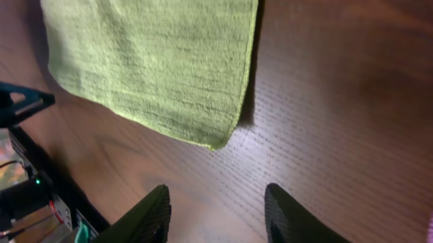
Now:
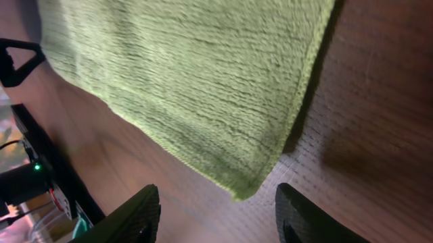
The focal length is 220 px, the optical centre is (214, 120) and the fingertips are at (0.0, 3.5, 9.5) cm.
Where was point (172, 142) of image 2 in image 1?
[165, 125]
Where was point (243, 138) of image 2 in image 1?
[215, 112]
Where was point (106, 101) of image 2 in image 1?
[108, 106]
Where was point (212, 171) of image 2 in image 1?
[195, 138]
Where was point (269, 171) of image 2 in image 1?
[233, 129]
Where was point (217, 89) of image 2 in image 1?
[195, 81]
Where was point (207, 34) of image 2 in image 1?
[185, 44]
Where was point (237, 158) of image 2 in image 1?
[212, 127]
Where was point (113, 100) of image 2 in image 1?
[115, 102]
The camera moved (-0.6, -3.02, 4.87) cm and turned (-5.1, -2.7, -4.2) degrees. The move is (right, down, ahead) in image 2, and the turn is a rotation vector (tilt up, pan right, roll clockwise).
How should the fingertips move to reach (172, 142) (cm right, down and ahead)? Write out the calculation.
Same point in image 1: (165, 125)
Lens distortion: small
Corrected for the turn = (165, 125) rotated by (5.1, 2.7, 4.2) degrees = (176, 102)
Disparity in y = 102 - 142 = -40 px
Pixels from centre = 102 - 120 = -18 px
Depth = (focal length · move down - pixels from centre · move ahead) / disparity = (220 · (-3.02) - (-18) · 4.87) / (-40) = (-664.4 - (-87.66)) / (-40) = -576.74 / (-40) = 14.4 cm
Right of the camera = (x - centre x) · depth / focal length = (172 - 214) · 14.4 / 220 = -2.7 cm
Down from the camera = (y - centre y) · depth / focal length = (142 - 120) · 14.4 / 220 = 1.4 cm
From the fingertips = (right, down, depth) - fingertips = (-2.7, 1.4, 14.4) - (0.0, 3.5, 9.5) = (-2.7, -2.1, 4.9) cm
Between the fingers? no
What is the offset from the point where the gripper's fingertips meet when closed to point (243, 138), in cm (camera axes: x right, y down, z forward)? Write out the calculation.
Same point in image 1: (215, 112)
Lens distortion: small
Corrected for the turn = (215, 112) rotated by (5.1, 2.7, 4.2) degrees = (227, 93)
Disparity in y = 93 - 138 = -45 px
Pixels from centre = 93 - 120 = -27 px
Depth = (focal length · move down - pixels from centre · move ahead) / disparity = (220 · (-3.02) - (-27) · 4.87) / (-45) = (-664.4 - (-131.49)) / (-45) = -532.91 / (-45) = 11.8 cm
Right of the camera = (x - centre x) · depth / focal length = (243 - 214) · 11.8 / 220 = 1.6 cm
Down from the camera = (y - centre y) · depth / focal length = (138 - 120) · 11.8 / 220 = 1.0 cm
From the fingertips = (right, down, depth) - fingertips = (1.6, 1.0, 11.8) - (0.0, 3.5, 9.5) = (1.6, -2.5, 2.3) cm
Between the fingers? no
